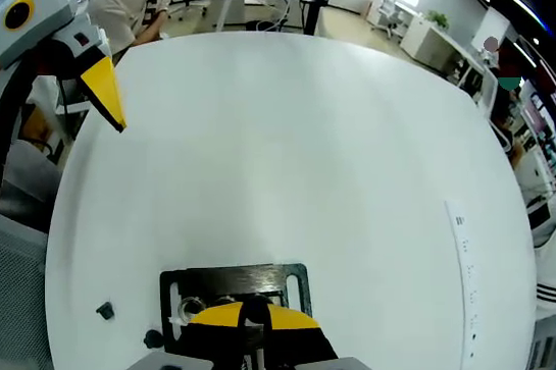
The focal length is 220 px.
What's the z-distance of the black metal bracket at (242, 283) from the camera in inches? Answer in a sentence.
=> The black metal bracket at (242, 283) sits about 5.8 inches away.
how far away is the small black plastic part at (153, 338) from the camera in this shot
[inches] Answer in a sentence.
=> Its depth is about 6.0 inches.
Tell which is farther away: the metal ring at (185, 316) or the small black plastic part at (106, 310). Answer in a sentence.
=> The small black plastic part is further away.
